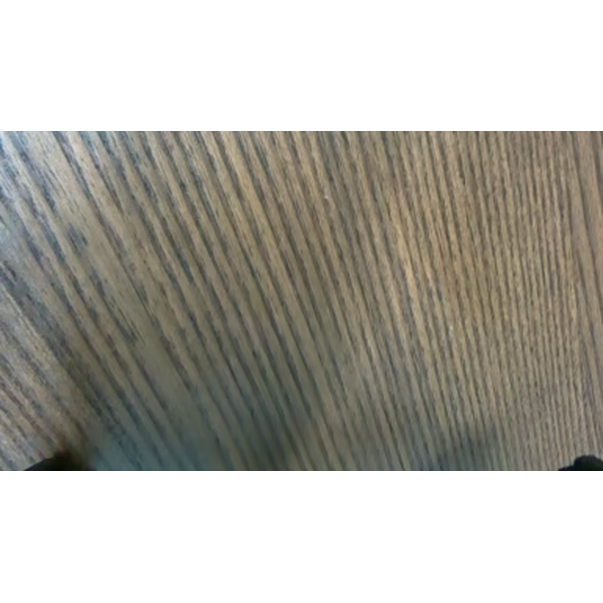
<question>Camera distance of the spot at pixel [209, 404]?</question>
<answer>~104 millimeters</answer>
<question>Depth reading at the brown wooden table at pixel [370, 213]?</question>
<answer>~98 millimeters</answer>
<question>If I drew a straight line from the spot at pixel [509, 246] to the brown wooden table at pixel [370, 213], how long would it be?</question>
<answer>~34 millimeters</answer>
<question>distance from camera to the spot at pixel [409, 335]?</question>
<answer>~110 millimeters</answer>
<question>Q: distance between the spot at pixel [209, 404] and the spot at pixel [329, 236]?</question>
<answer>~41 millimeters</answer>
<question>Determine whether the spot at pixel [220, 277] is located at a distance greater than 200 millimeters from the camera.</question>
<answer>no</answer>
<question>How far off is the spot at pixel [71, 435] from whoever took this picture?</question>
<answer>~99 millimeters</answer>
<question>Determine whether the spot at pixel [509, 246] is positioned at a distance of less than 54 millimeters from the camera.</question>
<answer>no</answer>
